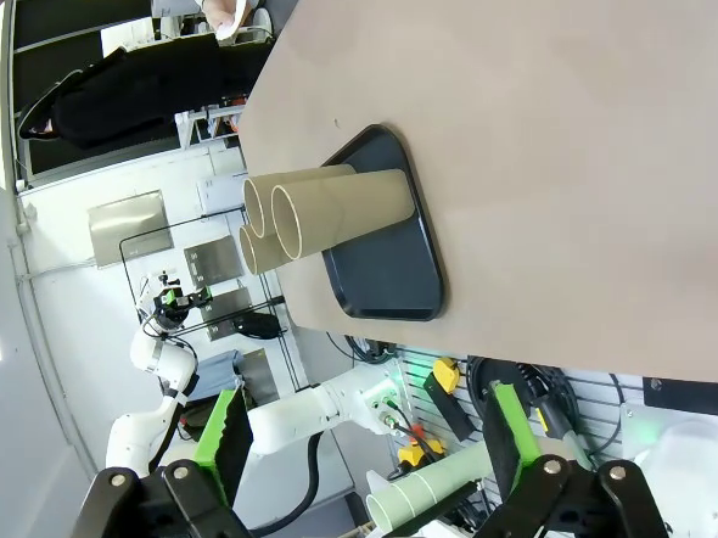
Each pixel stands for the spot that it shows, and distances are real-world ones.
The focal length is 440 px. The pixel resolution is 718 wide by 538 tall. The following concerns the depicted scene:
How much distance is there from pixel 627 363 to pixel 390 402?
0.746 meters

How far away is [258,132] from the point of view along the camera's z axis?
1003 mm

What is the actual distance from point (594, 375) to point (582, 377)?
2.2 centimetres

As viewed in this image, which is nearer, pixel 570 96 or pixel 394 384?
pixel 570 96

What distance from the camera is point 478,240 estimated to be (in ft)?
1.491

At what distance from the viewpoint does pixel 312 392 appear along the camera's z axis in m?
1.003

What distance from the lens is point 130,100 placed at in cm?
201.7

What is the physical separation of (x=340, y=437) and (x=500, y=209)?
13.929ft

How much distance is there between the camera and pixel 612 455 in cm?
50.7

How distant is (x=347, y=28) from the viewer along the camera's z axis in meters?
0.551

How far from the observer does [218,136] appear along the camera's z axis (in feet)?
11.301

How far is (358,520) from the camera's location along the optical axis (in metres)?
4.456

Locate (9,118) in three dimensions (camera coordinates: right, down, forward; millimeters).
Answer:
(-3764, -1648, 3498)

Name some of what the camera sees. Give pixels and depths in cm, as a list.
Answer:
- cups (337, 208): 47.1 cm

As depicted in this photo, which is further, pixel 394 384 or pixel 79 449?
pixel 79 449

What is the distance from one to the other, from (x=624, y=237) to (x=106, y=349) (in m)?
4.448

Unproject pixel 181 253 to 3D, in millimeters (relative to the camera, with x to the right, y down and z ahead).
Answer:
(-1751, -156, 4147)

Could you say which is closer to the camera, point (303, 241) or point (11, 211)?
point (303, 241)
